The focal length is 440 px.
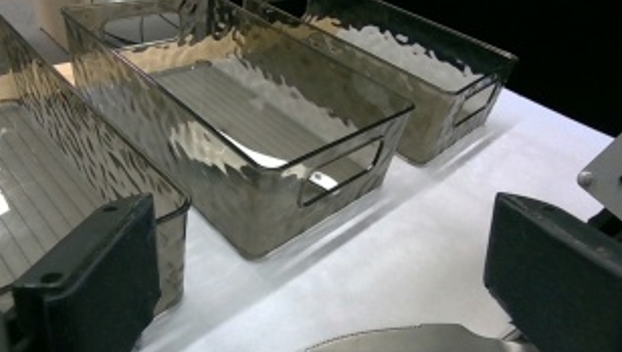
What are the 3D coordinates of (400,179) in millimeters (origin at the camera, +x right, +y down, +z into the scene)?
(77, 3, 385)

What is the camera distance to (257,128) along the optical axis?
1.316 feet

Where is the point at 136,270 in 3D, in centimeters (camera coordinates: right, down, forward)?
(-3.3, 1.8, 8.1)

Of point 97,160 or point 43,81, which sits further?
point 43,81

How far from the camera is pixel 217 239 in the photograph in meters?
0.289

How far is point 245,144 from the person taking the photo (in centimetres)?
37.8

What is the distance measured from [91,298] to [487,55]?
0.490 metres

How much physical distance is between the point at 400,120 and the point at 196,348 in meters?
0.202

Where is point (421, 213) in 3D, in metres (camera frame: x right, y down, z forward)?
(0.087, 0.030, 0.354)

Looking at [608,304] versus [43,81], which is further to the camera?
[43,81]

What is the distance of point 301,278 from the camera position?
27.8cm

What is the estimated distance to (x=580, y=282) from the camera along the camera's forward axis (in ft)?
0.245

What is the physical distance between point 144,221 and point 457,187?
1.137 ft

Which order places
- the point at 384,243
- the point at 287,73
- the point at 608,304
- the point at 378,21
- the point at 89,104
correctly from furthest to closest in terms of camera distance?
the point at 378,21 → the point at 287,73 → the point at 384,243 → the point at 89,104 → the point at 608,304

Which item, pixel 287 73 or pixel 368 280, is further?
pixel 287 73

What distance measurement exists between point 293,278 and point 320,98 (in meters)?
0.180

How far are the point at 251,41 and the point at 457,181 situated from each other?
0.240 metres

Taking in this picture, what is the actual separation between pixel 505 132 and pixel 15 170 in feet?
1.533

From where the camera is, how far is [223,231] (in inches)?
11.35

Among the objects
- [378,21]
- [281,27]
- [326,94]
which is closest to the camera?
[326,94]

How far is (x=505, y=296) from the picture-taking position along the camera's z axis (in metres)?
0.093

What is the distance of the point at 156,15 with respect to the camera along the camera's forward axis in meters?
0.420

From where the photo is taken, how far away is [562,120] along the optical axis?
21.53 inches
